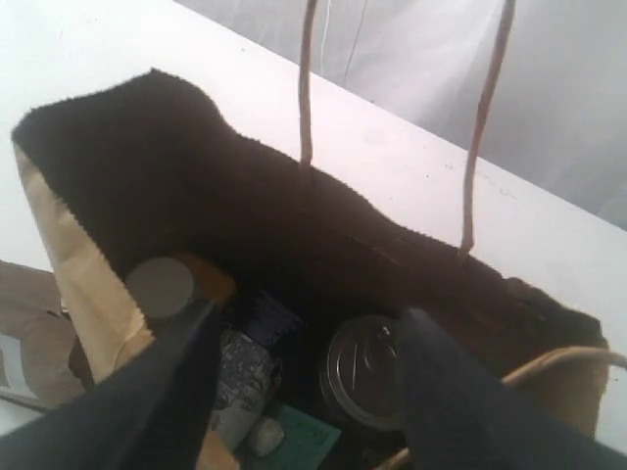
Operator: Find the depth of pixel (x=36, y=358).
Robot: 29.3 cm
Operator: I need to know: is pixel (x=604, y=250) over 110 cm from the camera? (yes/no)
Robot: no
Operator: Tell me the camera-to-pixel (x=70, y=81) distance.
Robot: 59.3 cm
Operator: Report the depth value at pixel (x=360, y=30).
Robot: 68.6 cm
